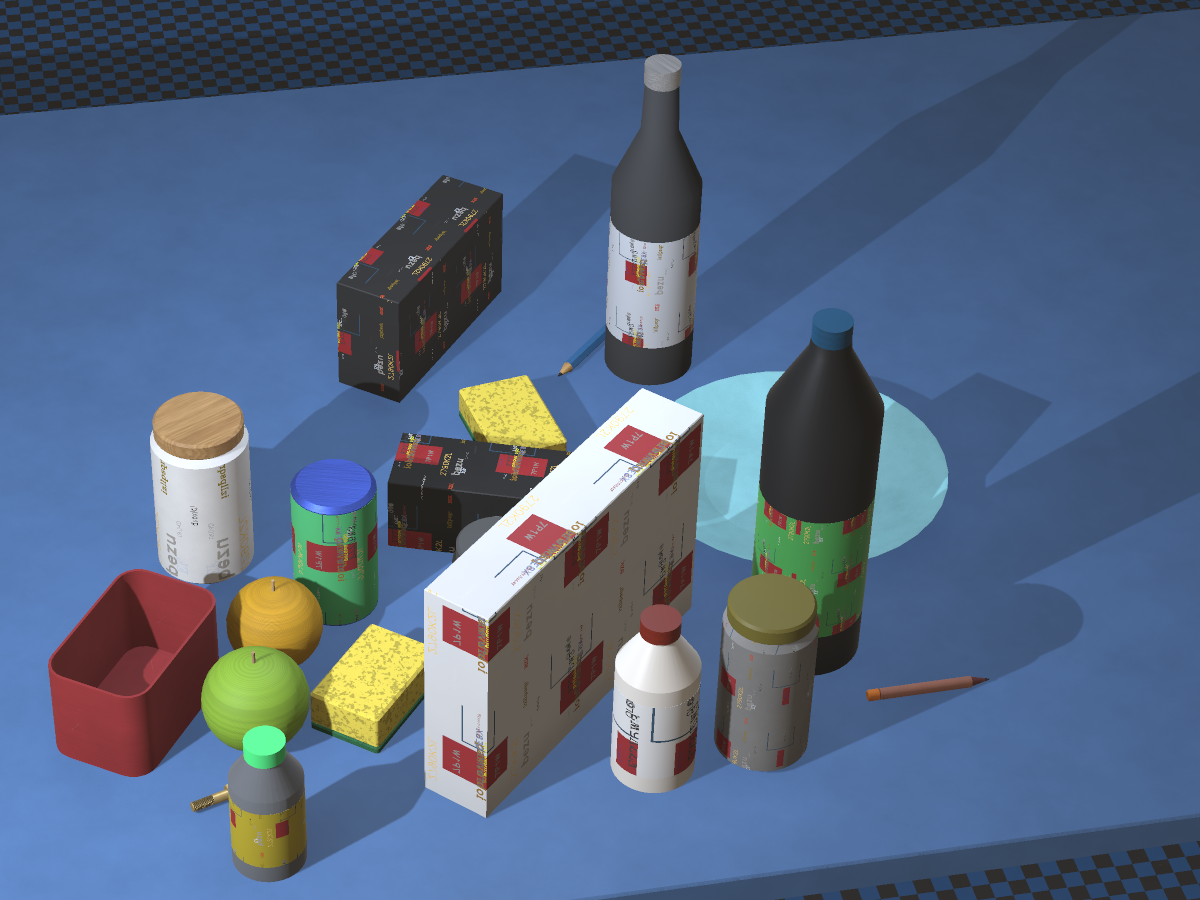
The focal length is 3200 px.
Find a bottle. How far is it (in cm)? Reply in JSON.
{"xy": [267, 808], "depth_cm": 224.4}
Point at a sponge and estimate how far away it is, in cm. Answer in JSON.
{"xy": [509, 415], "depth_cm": 266.9}
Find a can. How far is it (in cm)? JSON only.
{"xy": [336, 538], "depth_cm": 244.2}
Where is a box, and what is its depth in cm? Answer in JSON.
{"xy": [557, 599], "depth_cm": 230.9}
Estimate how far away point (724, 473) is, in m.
2.658
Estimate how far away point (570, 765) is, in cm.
239.3
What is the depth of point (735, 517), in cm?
261.5
